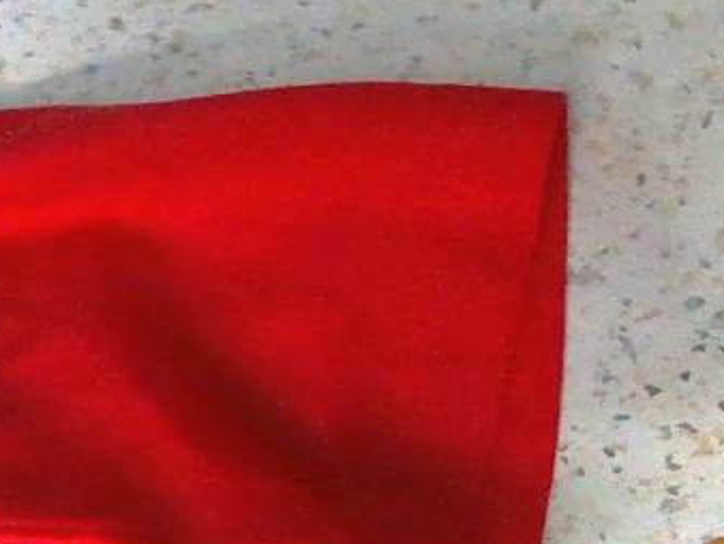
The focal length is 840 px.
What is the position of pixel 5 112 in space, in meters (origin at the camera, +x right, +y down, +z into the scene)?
(-0.074, -0.033, 0.168)

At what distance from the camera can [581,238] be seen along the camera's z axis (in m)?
0.152

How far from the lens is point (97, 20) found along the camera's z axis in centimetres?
16.7

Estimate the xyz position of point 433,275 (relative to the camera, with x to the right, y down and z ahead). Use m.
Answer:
(0.013, 0.001, 0.155)

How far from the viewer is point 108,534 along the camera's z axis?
136 mm

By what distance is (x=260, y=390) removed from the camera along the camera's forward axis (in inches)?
6.20

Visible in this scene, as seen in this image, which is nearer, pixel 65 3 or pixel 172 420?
pixel 172 420

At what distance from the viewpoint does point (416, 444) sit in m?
0.157

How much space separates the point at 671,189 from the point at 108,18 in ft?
0.368

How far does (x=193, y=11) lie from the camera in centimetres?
16.2

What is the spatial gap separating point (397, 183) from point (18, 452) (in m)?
0.083

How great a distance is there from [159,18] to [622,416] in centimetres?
11.6

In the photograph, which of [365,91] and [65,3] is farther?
[65,3]

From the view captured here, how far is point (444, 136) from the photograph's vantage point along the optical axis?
0.149 m

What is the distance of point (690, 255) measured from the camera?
5.83 inches

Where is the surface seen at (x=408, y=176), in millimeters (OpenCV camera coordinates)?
(8, -17, 151)

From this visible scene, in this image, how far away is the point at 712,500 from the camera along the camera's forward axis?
15.2cm

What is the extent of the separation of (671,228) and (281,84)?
0.075m
